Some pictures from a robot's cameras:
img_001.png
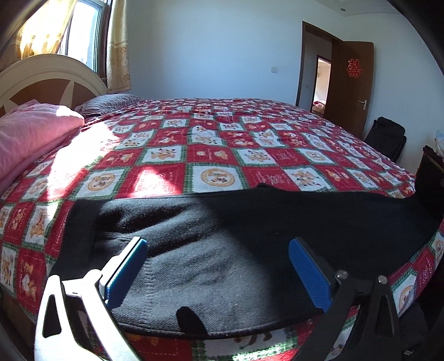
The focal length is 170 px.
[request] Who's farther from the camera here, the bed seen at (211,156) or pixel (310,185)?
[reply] the bed seen at (211,156)
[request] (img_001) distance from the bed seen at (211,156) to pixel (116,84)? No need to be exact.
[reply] 172 centimeters
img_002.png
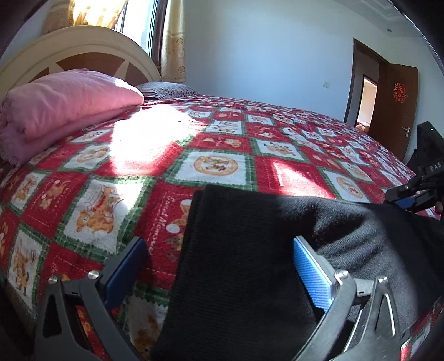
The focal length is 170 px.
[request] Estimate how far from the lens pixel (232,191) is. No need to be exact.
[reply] 12 centimeters
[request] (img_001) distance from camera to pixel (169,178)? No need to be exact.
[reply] 25 centimeters
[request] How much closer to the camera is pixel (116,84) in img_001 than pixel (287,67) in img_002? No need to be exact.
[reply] 41 centimeters
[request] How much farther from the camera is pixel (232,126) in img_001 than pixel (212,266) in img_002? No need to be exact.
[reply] 46 centimeters
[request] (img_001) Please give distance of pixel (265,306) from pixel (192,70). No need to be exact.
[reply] 243 centimeters
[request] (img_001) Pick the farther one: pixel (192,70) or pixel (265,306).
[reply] pixel (192,70)
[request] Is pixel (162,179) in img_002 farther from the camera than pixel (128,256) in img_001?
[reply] yes
